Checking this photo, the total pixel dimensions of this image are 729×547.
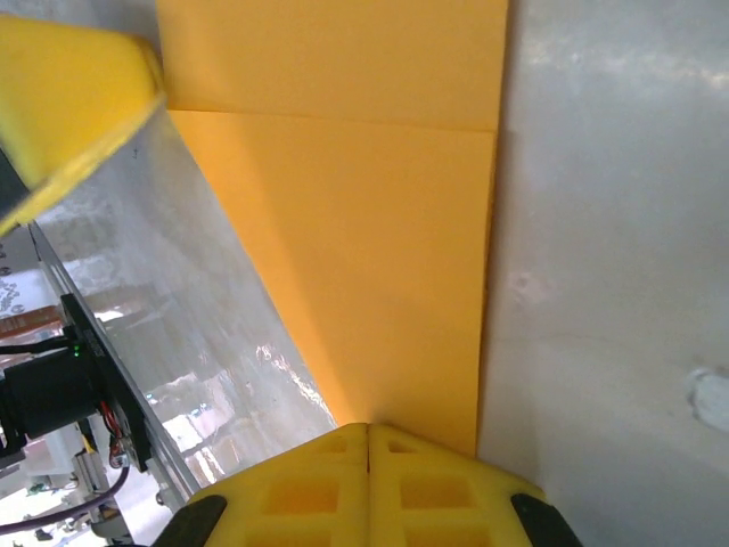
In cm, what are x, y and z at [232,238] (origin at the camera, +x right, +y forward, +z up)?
(-3.5, 12.0, 1.1)

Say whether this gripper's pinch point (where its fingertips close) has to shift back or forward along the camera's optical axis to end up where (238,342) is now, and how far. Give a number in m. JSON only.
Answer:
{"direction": "forward", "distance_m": 0.045}

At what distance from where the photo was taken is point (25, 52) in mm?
89

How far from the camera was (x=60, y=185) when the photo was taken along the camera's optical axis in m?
0.109

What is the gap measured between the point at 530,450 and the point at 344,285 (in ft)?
0.139

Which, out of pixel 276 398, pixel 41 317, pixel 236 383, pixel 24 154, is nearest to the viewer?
pixel 24 154

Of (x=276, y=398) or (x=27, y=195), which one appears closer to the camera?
(x=27, y=195)

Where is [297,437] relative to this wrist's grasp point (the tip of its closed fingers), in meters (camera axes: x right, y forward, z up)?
(-0.019, 0.032, -0.009)

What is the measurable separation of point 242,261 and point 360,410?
5.2 centimetres

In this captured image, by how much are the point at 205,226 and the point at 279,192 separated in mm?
49

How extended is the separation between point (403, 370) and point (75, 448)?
903mm

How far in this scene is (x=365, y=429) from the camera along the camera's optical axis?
8.6 centimetres

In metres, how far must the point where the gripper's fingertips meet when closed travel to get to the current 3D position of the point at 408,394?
0.020

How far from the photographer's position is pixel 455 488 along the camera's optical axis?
0.228 ft

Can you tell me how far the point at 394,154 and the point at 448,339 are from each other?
29mm

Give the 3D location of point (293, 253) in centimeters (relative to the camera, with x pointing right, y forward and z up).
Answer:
(-1.5, 9.7, 0.5)

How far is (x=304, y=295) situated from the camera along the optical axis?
98mm

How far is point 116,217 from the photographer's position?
0.211 meters

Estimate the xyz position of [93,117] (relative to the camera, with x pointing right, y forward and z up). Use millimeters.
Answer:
(-61, 100, 36)

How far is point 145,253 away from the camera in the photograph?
0.191m

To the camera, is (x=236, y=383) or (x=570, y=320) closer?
(x=570, y=320)

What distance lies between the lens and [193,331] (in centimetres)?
17.1

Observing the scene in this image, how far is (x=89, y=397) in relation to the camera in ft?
1.215

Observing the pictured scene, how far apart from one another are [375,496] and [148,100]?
0.103 metres

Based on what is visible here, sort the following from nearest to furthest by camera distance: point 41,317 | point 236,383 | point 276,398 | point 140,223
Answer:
point 276,398 → point 236,383 → point 140,223 → point 41,317

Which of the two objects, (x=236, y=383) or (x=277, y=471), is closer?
(x=277, y=471)

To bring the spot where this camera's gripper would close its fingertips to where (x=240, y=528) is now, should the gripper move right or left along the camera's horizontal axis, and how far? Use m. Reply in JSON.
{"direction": "left", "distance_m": 0.016}
